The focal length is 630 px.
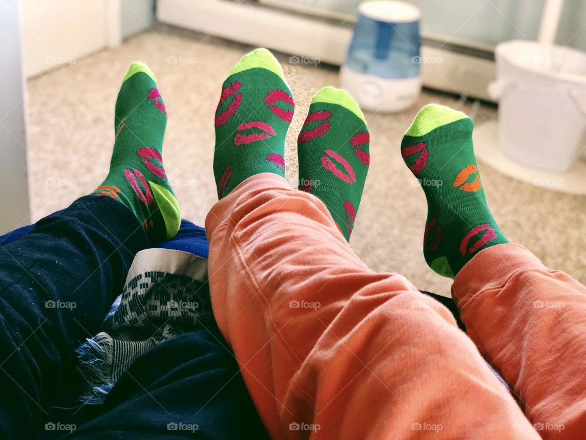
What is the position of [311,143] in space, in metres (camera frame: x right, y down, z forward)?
(0.03, -0.11, 0.93)

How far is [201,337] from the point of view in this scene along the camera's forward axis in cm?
55

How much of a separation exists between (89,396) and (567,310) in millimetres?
441

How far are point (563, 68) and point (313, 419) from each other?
157cm

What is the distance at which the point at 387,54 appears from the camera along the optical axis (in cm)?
184

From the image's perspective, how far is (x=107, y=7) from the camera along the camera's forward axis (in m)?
1.97

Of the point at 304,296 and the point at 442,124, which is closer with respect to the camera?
the point at 304,296

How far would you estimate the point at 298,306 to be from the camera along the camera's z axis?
0.49 meters

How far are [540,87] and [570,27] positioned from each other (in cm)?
39

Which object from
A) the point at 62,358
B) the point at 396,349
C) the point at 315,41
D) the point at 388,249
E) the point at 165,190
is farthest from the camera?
the point at 315,41

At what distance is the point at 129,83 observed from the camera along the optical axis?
40.2 inches

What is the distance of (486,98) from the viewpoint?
6.44 ft

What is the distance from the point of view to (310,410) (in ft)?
1.51

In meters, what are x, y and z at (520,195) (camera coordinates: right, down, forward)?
(0.57, -0.06, 1.56)

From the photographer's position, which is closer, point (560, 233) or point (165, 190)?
point (165, 190)

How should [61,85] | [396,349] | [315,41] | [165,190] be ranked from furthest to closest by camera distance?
[315,41], [61,85], [165,190], [396,349]

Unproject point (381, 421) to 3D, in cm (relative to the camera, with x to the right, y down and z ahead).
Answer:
(6, 13, 40)

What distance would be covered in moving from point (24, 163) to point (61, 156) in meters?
0.39

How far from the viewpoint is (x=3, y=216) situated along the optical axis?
1.10 m

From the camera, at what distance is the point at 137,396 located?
1.58 feet

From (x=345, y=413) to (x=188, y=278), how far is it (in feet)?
0.94

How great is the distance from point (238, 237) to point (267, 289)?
9 centimetres

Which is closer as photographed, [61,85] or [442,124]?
[442,124]
